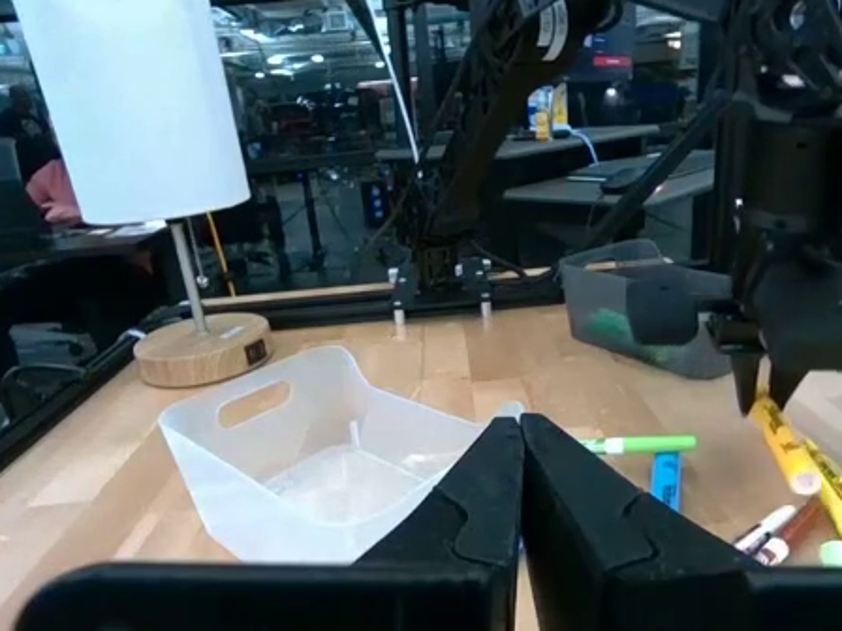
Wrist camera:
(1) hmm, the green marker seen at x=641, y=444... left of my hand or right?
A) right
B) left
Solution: A
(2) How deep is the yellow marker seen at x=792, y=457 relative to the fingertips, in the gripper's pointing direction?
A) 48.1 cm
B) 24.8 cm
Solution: B
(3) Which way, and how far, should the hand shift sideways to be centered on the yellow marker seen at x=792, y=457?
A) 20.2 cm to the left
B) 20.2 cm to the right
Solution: B
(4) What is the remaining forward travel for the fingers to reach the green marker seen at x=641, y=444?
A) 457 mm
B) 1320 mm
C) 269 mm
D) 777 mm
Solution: C
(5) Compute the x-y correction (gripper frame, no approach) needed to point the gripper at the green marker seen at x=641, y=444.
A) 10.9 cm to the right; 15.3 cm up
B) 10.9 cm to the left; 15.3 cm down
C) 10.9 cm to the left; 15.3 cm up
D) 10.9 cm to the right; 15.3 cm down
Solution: D
